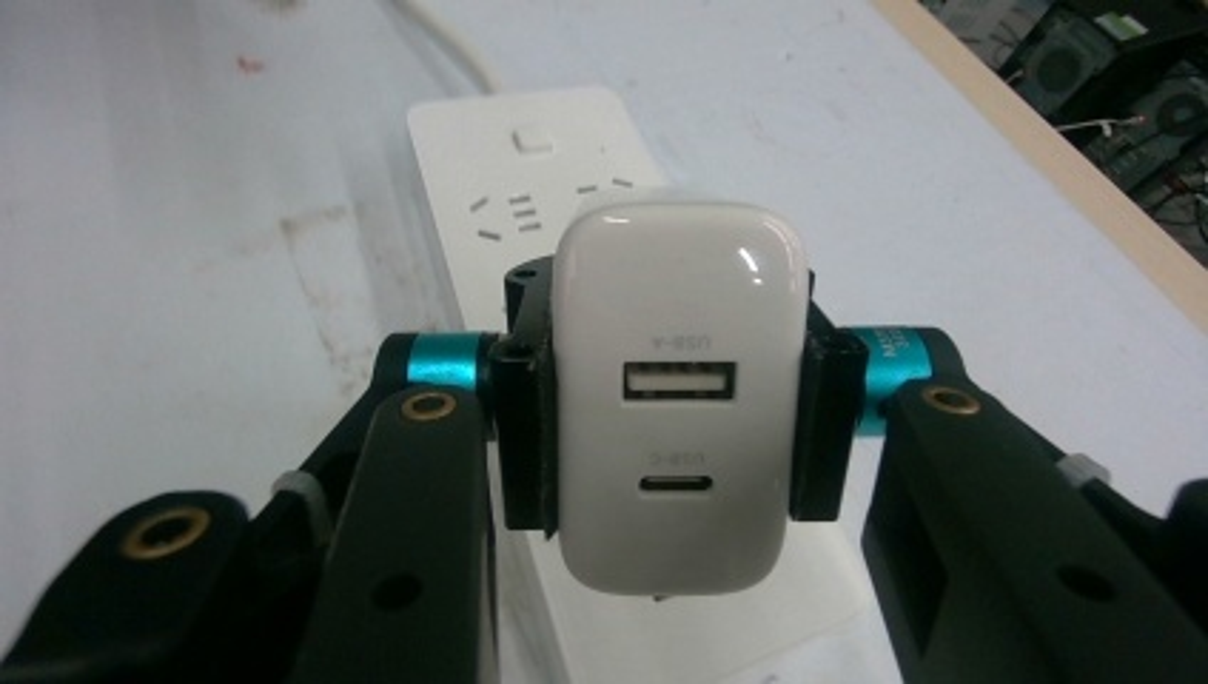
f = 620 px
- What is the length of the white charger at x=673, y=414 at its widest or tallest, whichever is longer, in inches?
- ~2.4 inches
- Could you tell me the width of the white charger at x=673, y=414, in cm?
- ~3.4 centimetres
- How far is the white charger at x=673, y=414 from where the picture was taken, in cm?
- ~9.0 centimetres
